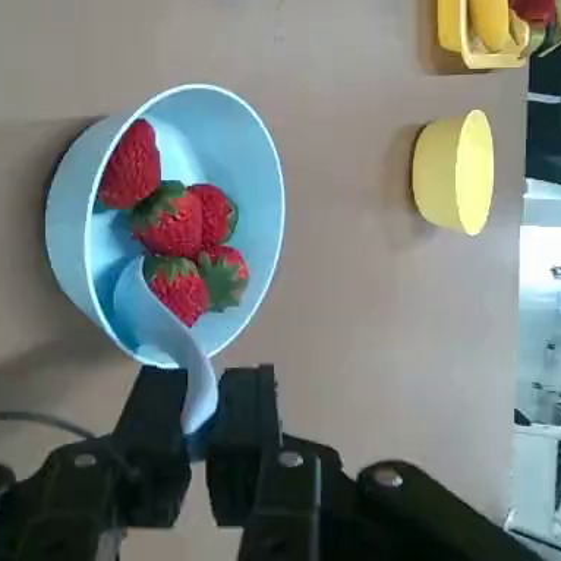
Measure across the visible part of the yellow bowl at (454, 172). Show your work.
Actual size ≈ 10.1 cm
Opposite edges: (452, 117), (452, 229)
Size in the image = 229 − 117 = 112 px
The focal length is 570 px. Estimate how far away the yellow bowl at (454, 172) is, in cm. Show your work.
Distance = focal length × actual size ÷ size in the image = 570 × 10.1 ÷ 112 = 51.4 cm
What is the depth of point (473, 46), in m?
0.63
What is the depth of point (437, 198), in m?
0.51
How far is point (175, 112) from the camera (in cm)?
25.8
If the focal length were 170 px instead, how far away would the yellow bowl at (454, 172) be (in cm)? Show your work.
Distance = focal length × actual size ÷ size in the image = 170 × 10.1 ÷ 112 = 15.3 cm
